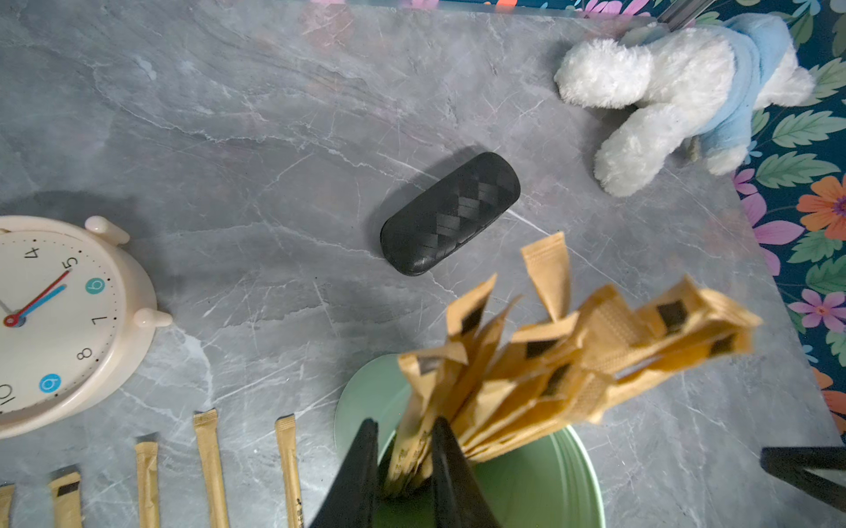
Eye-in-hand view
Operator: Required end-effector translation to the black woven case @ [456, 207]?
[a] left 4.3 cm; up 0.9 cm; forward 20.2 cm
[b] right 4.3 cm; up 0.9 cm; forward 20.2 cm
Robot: [b] right 4.3 cm; up 0.9 cm; forward 20.2 cm
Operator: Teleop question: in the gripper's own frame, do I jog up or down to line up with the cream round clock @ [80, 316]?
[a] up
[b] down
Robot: [b] down
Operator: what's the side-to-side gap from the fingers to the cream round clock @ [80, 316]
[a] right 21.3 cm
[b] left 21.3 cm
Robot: [b] left 21.3 cm
